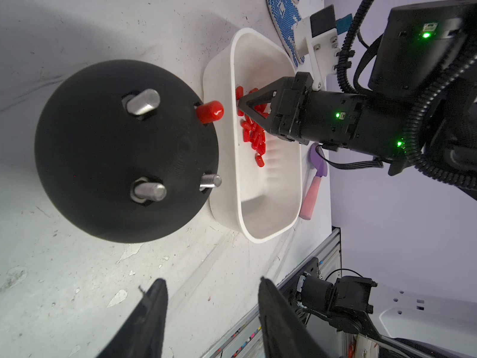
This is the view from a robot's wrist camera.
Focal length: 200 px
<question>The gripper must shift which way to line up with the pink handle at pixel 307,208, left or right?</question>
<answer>Right</answer>
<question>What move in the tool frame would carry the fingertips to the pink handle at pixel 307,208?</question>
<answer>Right by 21.1 cm / down by 18.3 cm / forward by 32.2 cm</answer>
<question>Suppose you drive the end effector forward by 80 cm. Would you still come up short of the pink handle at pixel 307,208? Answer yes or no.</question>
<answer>No</answer>
